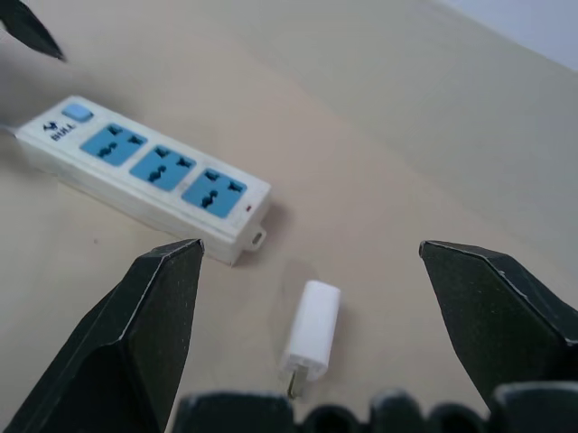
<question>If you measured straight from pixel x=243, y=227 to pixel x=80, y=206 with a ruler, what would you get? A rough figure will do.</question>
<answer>12 cm</answer>
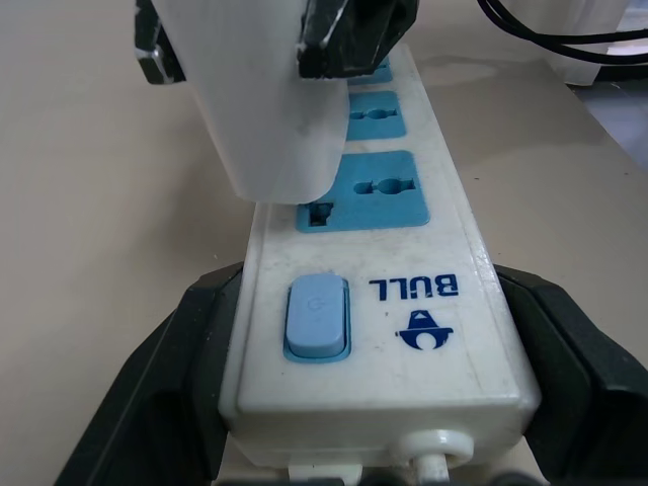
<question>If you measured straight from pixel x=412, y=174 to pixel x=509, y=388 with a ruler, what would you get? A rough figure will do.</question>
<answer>6 cm</answer>
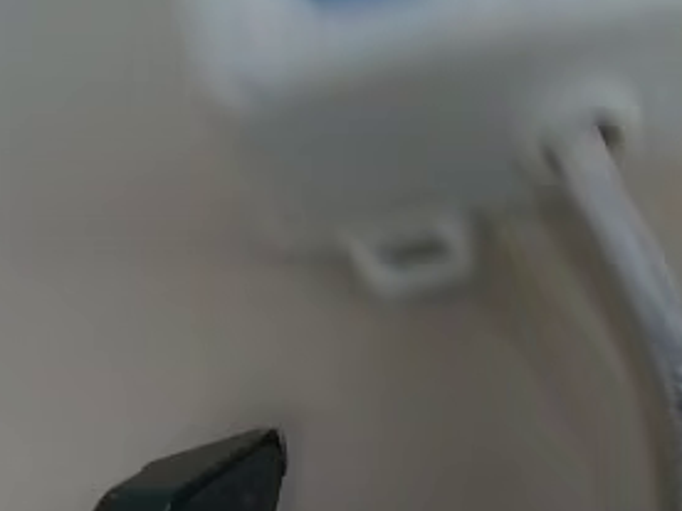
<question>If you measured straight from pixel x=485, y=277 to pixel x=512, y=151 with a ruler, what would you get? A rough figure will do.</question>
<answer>2 cm</answer>
